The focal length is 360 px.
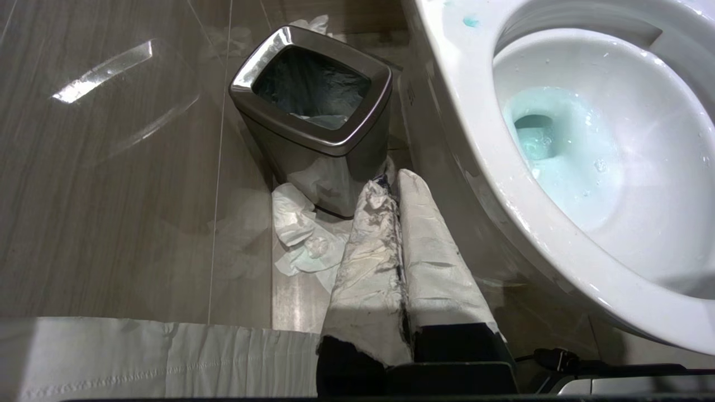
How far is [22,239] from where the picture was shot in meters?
0.205

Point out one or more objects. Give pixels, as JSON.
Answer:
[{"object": "steel bin", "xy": [312, 118]}]

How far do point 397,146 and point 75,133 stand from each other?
69.0 cm

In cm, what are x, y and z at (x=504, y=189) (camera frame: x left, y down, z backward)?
(-13.8, -1.3, -34.9)

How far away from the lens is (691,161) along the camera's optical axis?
0.461 metres

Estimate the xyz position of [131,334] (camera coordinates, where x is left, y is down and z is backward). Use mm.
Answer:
(104, 60, -163)

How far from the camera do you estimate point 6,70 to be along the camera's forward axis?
210mm

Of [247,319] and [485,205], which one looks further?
[247,319]

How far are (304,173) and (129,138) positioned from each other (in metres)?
0.343

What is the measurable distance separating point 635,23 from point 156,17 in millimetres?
589

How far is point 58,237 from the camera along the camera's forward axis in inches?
9.00

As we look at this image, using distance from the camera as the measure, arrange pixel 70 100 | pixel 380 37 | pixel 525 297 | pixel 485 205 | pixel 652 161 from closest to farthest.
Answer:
pixel 70 100
pixel 485 205
pixel 652 161
pixel 525 297
pixel 380 37

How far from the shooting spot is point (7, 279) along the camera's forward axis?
194 millimetres

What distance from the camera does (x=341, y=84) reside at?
2.077ft

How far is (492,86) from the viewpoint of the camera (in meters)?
0.404

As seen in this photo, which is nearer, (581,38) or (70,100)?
(70,100)

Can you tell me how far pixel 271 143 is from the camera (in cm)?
60.2

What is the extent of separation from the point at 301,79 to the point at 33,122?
48.1 cm
